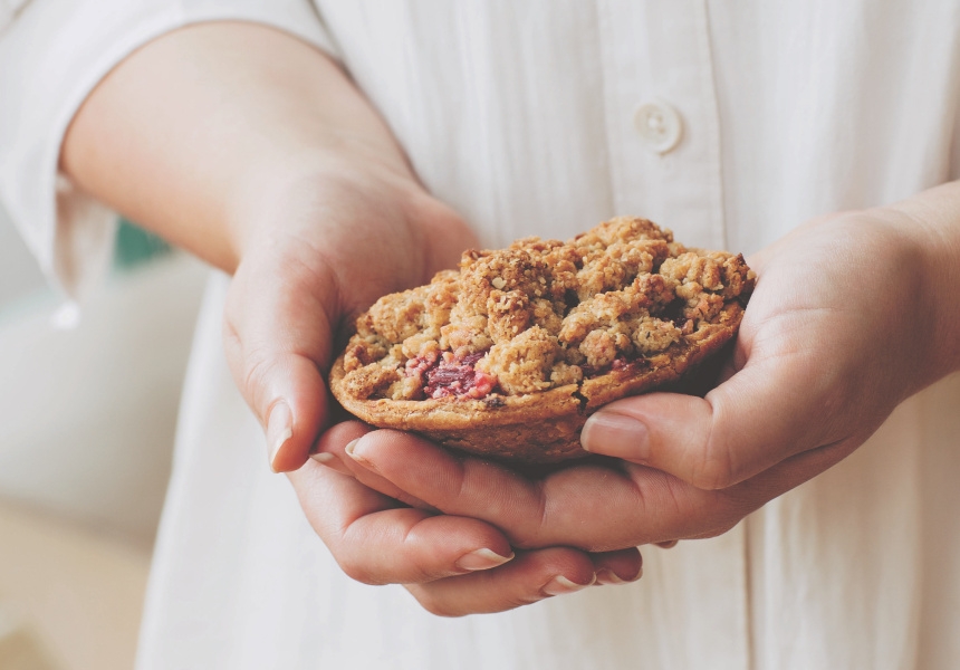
Input: How far are the surface at 161,155 and the baked pastry at 541,337 from each other? Give it in inches.
Output: 7.0 inches
Input: does the camera sit more than 7 inches from the surface at 515,76
Output: Yes
Input: Which is farther out, the surface at 681,362 or the surface at 281,539?
Output: The surface at 281,539
Input: Where along the depth axis is the baked pastry at 541,337, counting from the camera? Give it in inches.
Output: 11.9 inches
Input: Find the distance between the surface at 681,362 and the surface at 515,76. Give it in inches.
Output: 4.9 inches
Input: Give me the range from the camera to the surface at 161,155. Give it in inches.
Output: 16.5 inches
